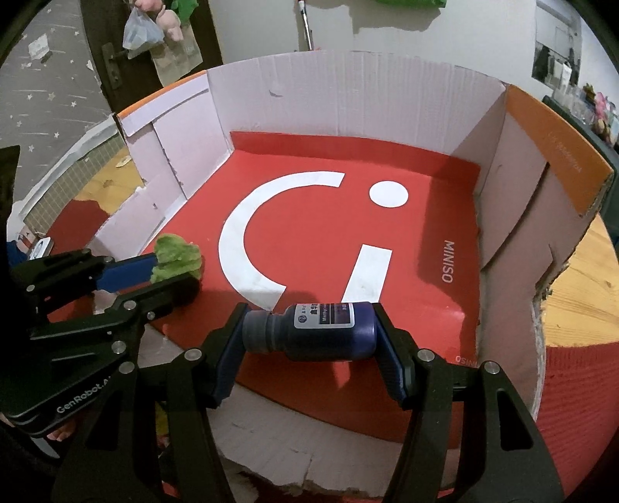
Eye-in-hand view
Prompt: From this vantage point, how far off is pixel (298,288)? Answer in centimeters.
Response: 13

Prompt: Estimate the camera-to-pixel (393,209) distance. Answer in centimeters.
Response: 16

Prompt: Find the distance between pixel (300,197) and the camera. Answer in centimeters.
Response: 18

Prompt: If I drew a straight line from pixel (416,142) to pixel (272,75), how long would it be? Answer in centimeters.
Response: 13

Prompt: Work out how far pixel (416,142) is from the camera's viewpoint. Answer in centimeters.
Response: 16

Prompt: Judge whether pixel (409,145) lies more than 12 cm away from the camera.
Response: Yes

